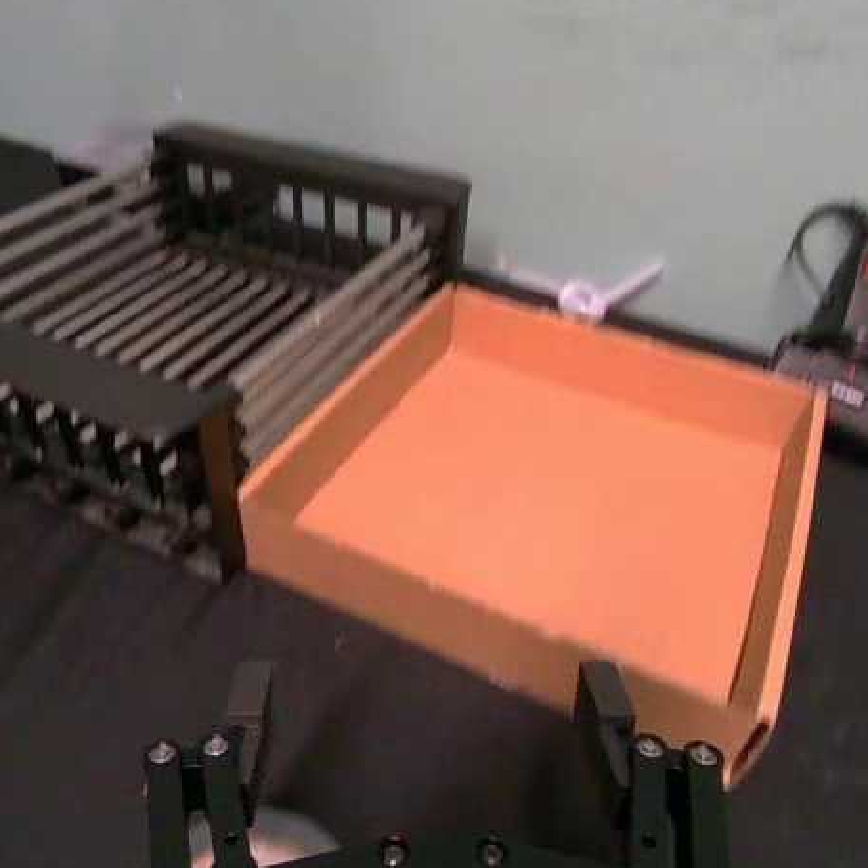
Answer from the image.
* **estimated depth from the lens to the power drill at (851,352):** 36.6 centimeters
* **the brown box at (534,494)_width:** 20.1 centimeters
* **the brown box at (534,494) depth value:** 35.2 centimeters
